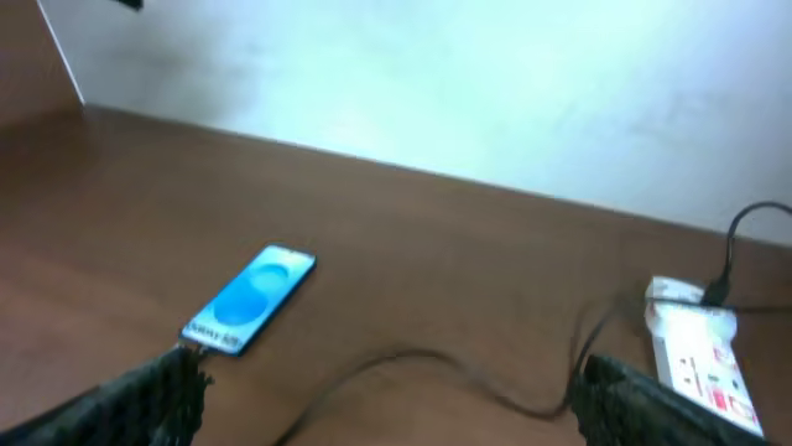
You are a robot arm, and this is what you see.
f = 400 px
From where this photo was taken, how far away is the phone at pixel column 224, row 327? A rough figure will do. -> Maybe 408 mm.
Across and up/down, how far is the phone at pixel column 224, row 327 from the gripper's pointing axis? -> You'd move 173 mm left and 197 mm down.
